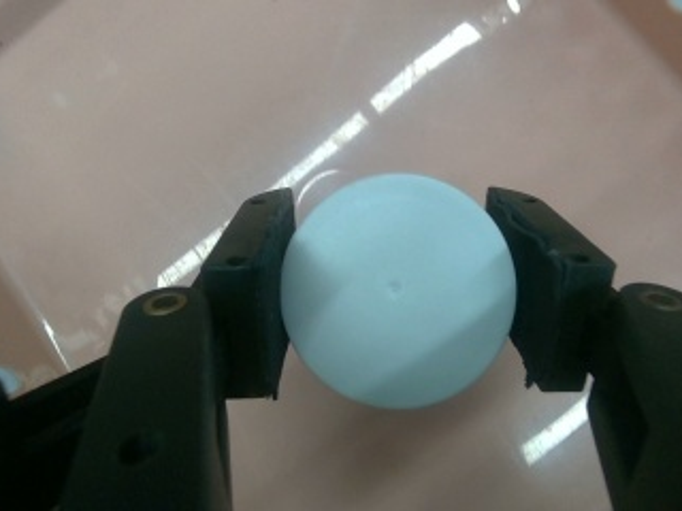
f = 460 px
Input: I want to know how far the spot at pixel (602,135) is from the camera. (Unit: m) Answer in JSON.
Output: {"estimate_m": 0.123}
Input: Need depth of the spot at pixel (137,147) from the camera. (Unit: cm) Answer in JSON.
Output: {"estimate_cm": 14.7}
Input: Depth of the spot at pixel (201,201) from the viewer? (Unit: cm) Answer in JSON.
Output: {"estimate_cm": 14.2}
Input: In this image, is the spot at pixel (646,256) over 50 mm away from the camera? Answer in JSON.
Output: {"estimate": true}
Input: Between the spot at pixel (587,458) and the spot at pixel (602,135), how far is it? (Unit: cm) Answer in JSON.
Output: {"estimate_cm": 8.8}
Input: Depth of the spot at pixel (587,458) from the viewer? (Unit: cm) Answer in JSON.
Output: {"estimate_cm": 11.9}
